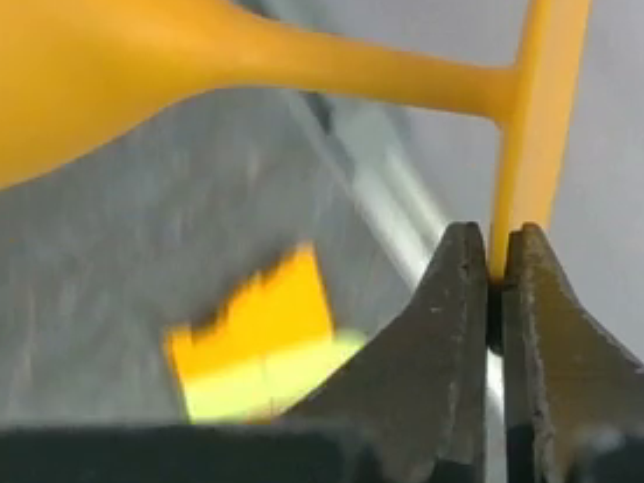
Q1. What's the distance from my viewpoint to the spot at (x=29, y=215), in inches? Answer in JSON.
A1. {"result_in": 17.4}

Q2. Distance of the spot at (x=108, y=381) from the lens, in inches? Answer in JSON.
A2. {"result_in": 17.5}

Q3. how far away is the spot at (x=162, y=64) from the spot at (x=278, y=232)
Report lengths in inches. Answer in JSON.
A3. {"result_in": 12.4}

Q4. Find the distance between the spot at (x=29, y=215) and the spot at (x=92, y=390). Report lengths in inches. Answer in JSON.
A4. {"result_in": 3.0}

